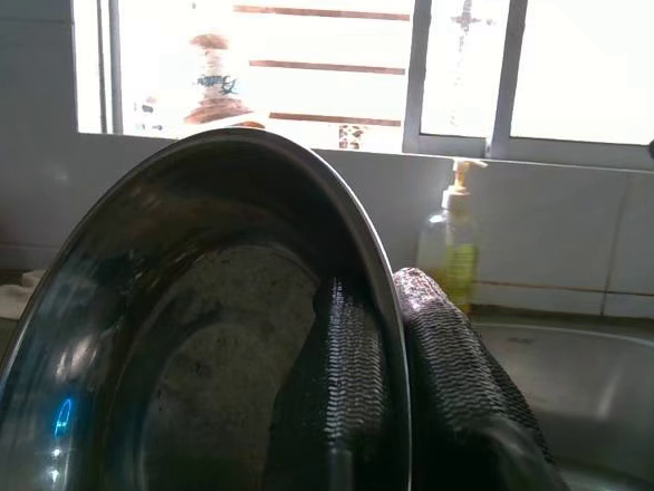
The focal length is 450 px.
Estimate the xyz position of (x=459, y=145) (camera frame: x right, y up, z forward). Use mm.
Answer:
(194, 146, 659)

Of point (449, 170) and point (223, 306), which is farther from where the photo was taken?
point (449, 170)

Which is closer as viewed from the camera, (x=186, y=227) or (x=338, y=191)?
(x=338, y=191)

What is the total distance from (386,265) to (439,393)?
2.6cm

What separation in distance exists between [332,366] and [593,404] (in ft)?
1.94

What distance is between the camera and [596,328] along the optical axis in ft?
1.80

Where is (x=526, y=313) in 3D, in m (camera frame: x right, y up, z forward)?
(0.261, -0.088, 0.585)

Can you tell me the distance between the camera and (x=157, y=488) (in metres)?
0.15

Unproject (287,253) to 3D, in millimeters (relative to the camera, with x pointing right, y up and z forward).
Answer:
(-13, -3, 150)

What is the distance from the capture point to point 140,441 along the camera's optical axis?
0.531 feet

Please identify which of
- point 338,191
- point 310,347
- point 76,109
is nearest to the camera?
point 310,347

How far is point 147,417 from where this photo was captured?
0.16m

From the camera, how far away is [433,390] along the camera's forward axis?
2.49 inches

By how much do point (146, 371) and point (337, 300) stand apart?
0.398ft

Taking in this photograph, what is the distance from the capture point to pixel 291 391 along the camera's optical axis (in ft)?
0.21

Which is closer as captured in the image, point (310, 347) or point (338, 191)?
point (310, 347)

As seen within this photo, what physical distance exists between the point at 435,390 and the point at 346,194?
1.72 inches

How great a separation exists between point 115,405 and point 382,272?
0.14m

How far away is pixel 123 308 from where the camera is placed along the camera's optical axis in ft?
0.57

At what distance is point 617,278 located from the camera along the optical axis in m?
0.58

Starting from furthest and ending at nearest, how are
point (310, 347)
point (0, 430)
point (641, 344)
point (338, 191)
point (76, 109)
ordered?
point (76, 109), point (641, 344), point (0, 430), point (338, 191), point (310, 347)

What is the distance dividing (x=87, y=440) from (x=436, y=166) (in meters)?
0.50

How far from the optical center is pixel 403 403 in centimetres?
6.7
